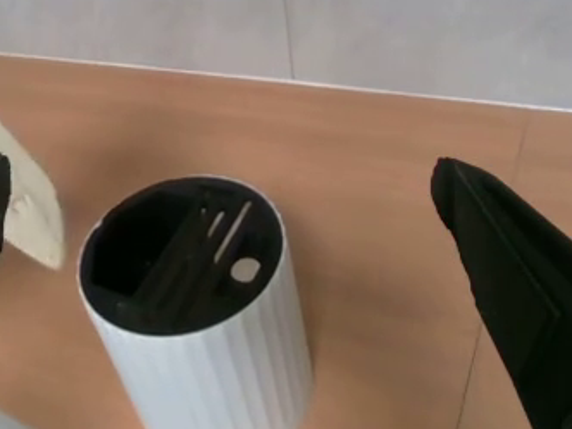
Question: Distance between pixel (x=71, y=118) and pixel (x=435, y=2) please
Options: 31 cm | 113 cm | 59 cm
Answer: 59 cm

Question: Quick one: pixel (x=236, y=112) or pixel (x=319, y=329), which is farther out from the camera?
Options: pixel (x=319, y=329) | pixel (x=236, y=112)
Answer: pixel (x=236, y=112)

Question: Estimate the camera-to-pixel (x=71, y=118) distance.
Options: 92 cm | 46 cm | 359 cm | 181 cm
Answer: 92 cm

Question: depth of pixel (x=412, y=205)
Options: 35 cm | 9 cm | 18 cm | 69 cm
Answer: 69 cm

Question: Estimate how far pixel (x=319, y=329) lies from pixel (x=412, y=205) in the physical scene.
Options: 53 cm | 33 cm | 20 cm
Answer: 20 cm

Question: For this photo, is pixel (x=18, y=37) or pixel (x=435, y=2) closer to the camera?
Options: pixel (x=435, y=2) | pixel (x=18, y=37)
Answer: pixel (x=435, y=2)

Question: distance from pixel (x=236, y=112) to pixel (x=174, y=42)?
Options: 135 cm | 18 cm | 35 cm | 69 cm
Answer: 18 cm

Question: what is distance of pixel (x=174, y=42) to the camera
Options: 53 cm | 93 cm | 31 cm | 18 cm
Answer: 93 cm

